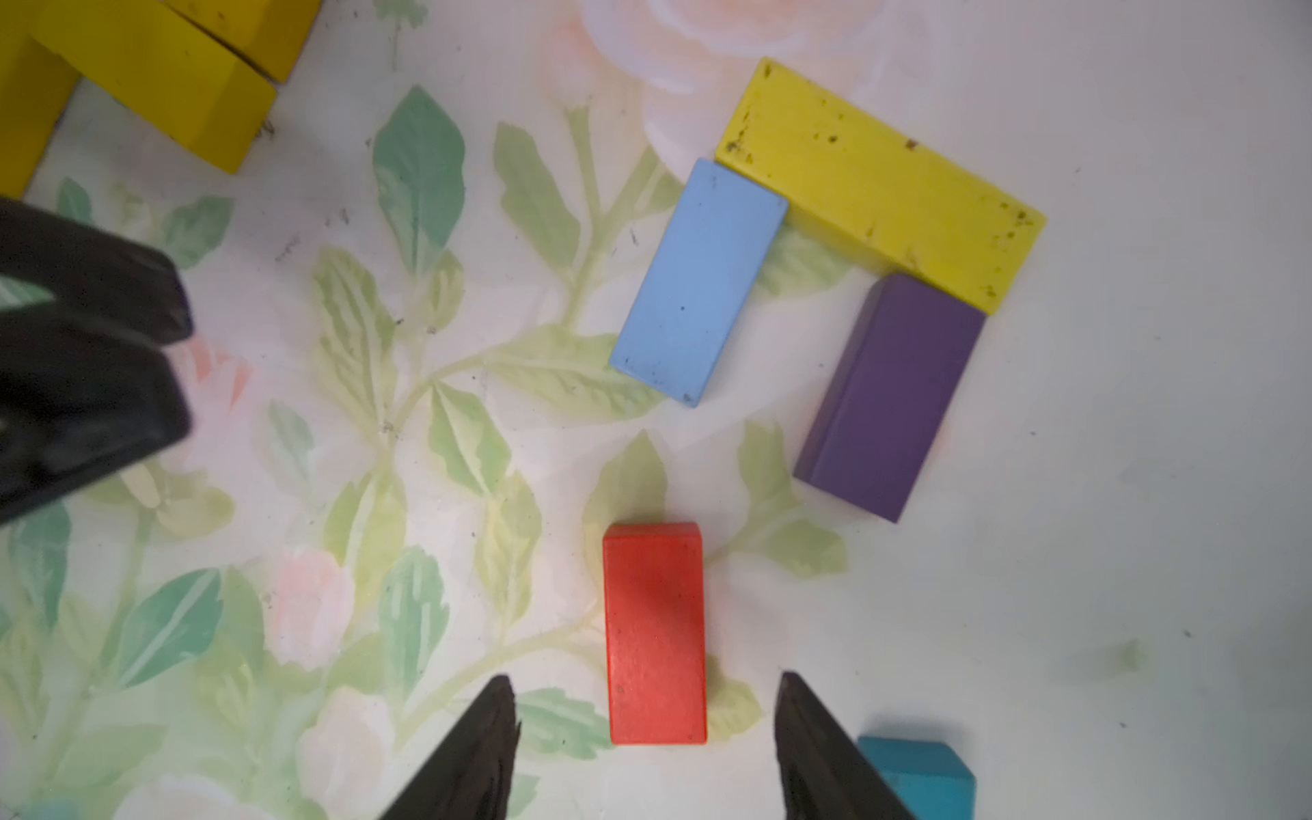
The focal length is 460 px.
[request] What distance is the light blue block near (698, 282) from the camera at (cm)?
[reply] Looks like 13.0 centimeters.
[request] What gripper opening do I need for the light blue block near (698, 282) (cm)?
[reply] Approximately 2.8 centimeters.
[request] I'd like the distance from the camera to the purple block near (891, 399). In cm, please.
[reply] Approximately 12.9 centimeters.
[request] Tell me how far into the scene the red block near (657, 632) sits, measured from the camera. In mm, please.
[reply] About 133 millimeters.
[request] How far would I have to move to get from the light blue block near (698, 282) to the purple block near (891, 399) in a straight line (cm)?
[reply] Somewhere around 6.2 centimeters.
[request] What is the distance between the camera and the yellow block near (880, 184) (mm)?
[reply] About 126 millimeters.
